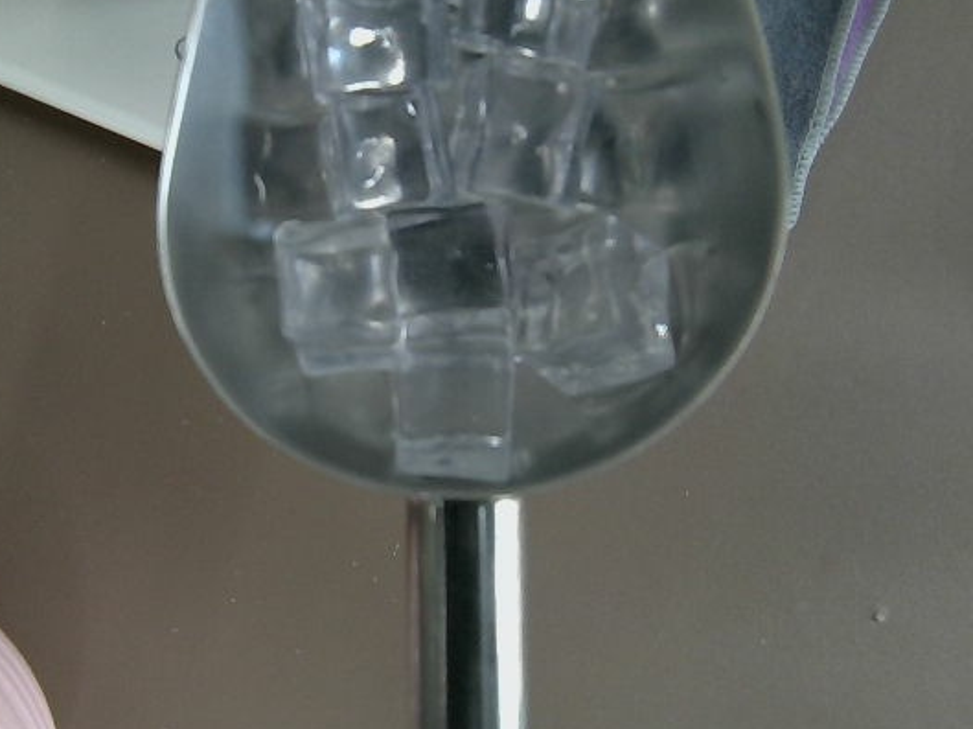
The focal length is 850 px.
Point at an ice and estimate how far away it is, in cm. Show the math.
Pixel: (337, 266)
Edges: (279, 300), (397, 289)
Size in pixels = √((397 - 279)² + (300 - 289)²) = 119 px
Physical size ≈ 1.8 cm
Depth = focal length · physical size / size in pixels = 850 · 1.8 / 119 = 12.9 cm
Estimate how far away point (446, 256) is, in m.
0.130
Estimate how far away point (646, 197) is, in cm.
13.5
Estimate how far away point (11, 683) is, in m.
0.281
